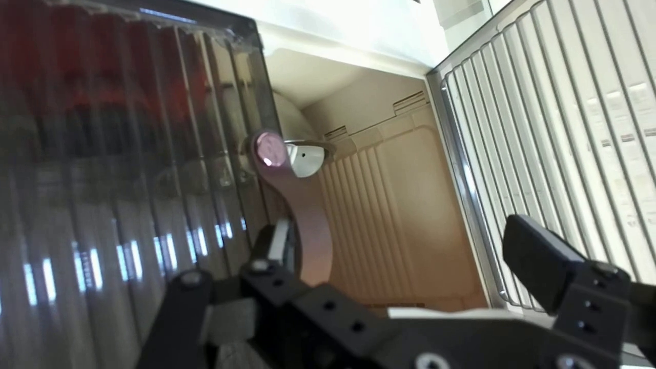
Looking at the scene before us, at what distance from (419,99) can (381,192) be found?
0.108 m

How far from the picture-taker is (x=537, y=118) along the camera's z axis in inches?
9.56

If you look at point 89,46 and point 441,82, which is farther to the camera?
point 441,82

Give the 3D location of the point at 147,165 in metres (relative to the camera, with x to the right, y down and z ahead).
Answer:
(-0.066, -0.007, 0.138)

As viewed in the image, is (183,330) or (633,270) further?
(633,270)

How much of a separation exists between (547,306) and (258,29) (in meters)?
0.167

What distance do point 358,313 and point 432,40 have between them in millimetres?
287

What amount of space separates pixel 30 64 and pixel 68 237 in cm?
5.6

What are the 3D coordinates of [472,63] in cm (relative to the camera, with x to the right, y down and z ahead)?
(10.6, -8.8, 27.7)

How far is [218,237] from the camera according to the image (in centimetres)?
14.8

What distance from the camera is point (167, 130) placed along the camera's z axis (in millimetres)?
146

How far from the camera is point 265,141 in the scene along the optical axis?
0.158 meters

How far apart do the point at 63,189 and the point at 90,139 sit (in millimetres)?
19

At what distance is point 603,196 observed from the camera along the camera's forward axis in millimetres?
218

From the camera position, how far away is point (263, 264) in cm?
11.4

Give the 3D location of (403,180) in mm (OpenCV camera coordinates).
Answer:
(78, -3, 386)

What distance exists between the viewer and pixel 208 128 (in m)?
0.157

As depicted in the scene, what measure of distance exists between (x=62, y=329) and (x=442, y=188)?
31.0 centimetres

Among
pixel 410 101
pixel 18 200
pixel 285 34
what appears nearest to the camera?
pixel 18 200

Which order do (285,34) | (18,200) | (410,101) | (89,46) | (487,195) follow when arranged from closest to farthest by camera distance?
1. (18,200)
2. (89,46)
3. (285,34)
4. (487,195)
5. (410,101)

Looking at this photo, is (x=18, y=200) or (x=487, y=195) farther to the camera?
(x=487, y=195)

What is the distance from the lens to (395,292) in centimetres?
41.1

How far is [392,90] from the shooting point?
37.3 cm
